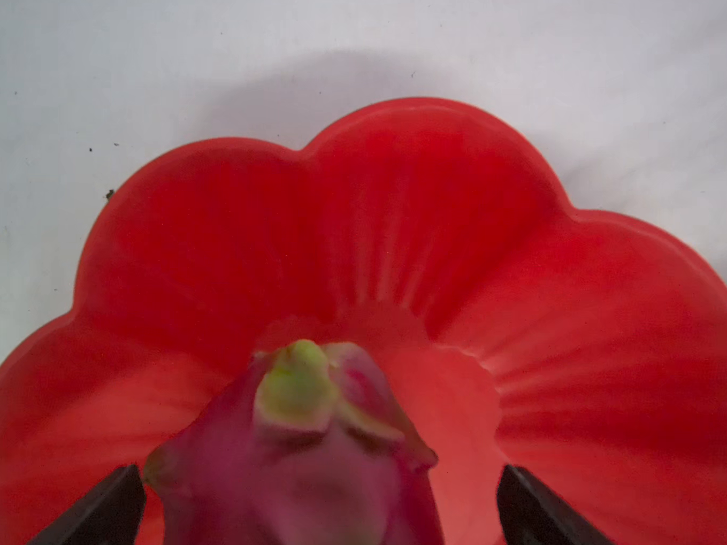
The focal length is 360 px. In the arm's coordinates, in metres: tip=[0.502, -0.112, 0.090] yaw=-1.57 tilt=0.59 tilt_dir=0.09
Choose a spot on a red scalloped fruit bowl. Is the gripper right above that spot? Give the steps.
Red scalloped fruit bowl: pixel (555, 335)
Going straight down, the gripper lands at: (331, 426)
Gap right in the picture ≈ 0.085 m
Gap up in the picture ≈ 0.038 m
Picture right, in the arm's axes = (cos(yaw), sin(yaw)) = (cos(-1.57), sin(-1.57)) = (0.001, -1.000)
Picture up, in the arm's axes = (-sin(yaw), cos(yaw)) = (1.000, 0.001)
Move = gap right * picture right + gap up * picture up = 0.085 * (0.001, -1.000) + 0.038 * (1.000, 0.001) = (0.038, -0.085) m
Goal = tip + move = (0.502, -0.112) + (0.038, -0.085) = (0.540, -0.197) m
Distance to move = sqrt(0.038^2 + (-0.085)^2) = 0.093 m
Lined up (within 0.02 m)? 0.093 >= 0.02, so no
